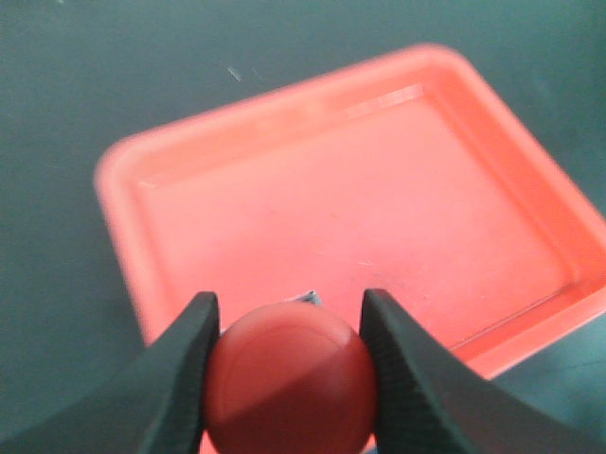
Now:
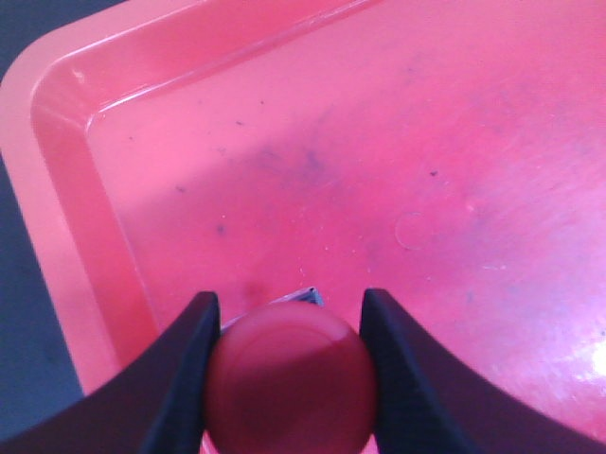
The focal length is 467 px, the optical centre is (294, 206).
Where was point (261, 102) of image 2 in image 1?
[242, 180]
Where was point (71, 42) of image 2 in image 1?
[144, 145]
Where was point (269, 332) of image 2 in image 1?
moved
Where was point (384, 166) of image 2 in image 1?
[310, 214]
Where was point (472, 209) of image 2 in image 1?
[357, 236]
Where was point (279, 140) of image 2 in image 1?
[252, 200]
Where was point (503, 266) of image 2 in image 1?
[374, 265]
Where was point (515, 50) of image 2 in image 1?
[379, 158]
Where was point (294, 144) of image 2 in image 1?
[260, 202]
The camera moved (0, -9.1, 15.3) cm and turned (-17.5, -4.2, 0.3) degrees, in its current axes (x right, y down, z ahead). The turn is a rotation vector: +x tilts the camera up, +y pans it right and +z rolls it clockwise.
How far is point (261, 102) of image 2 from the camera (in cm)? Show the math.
Same point in image 1: (242, 180)
Lens distortion: small
With the camera's turn undone = (242, 180) rotated by (17.5, 4.2, -0.3) degrees = (274, 30)
Parallax in y = 30 - 102 = -72 px
Pixels from centre = 30 - 206 = -176 px
Depth = (focal length × move down - pixels from centre × move ahead) / parallax = (467 × (-9.1) - (-176) × 15.3) / (-72) = (-4249.7 - (-2692.8)) / (-72) = -1556.9 / (-72) = 21.6 cm
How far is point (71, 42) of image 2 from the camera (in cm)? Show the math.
Same point in image 1: (144, 145)
Lens distortion: small
With the camera's turn undone = (144, 145) rotated by (17.5, 4.2, -0.3) degrees = (169, -7)
Parallax in x = 169 - 71 = 98 px
Pixels from centre = 169 - 294 = -125 px
Depth = (focal length × move right - pixels from centre × move ahead) / parallax = (467 × 0 - (-125) × 15.3) / 98 = (0 - (-1912.5)) / 98 = 1912.5 / 98 = 19.5 cm
